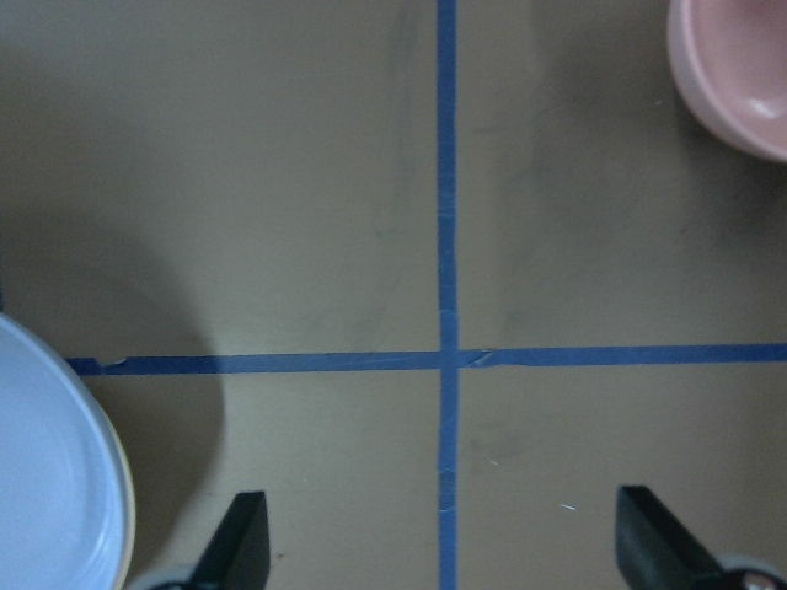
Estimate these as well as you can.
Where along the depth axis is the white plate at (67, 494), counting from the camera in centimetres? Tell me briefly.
Maybe 29.7 centimeters.
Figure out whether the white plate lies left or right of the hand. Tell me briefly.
From what I can see, left.
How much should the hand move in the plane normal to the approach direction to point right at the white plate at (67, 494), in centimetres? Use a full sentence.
It's 18.6 centimeters left and 5.9 centimeters down in the gripper's frame.
